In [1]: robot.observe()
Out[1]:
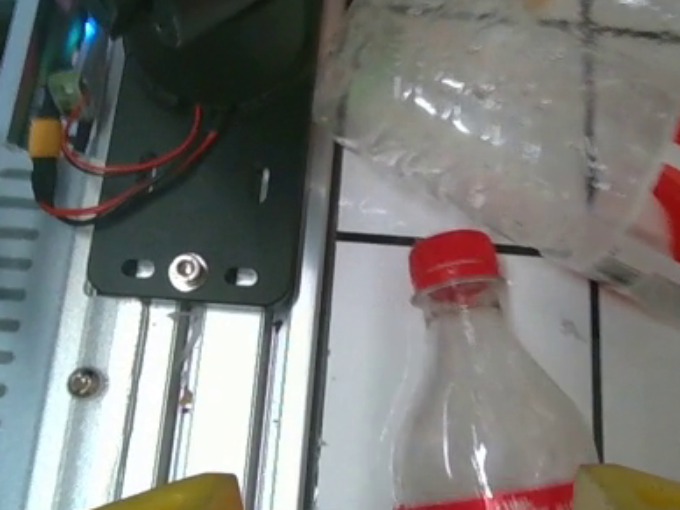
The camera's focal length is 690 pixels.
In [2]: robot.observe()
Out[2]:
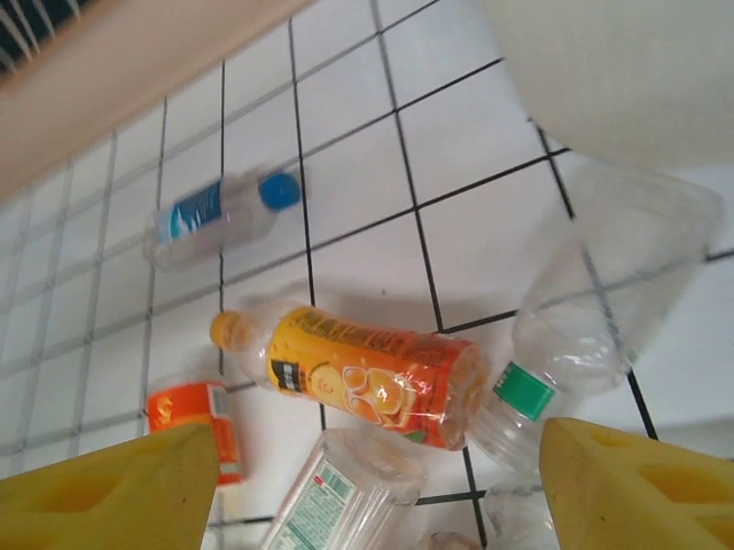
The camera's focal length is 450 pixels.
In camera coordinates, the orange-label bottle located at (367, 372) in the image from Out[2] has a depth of 254 mm.
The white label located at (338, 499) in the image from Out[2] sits 242 mm from the camera.
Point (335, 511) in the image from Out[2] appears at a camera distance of 240 mm.
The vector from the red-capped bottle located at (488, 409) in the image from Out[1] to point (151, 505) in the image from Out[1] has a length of 141 mm.
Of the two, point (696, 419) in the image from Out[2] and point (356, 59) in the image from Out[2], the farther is point (356, 59) in the image from Out[2].
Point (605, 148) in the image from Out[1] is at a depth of 220 mm.
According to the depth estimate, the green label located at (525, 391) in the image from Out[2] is 225 mm from the camera.
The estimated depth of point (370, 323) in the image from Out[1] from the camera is 249 mm.
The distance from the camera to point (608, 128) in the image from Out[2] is 247 mm.
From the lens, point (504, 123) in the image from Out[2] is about 332 mm away.
